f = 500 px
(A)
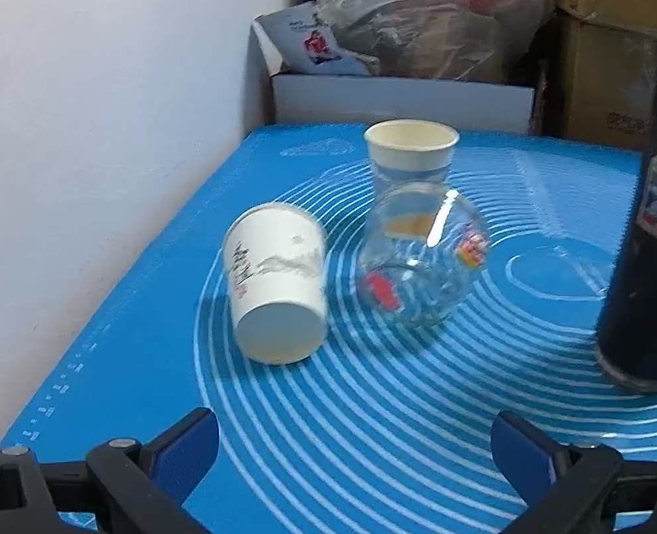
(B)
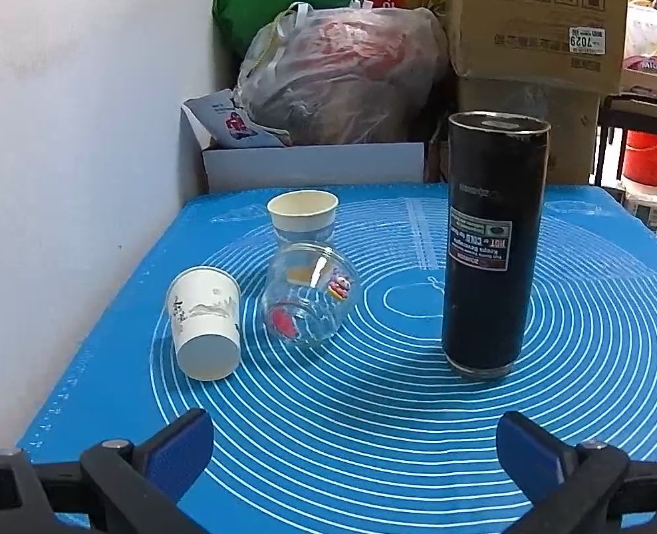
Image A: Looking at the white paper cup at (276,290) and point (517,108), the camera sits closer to the white paper cup at (276,290).
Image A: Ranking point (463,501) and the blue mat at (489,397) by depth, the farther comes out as the blue mat at (489,397).
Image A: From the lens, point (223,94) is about 0.58 meters away.
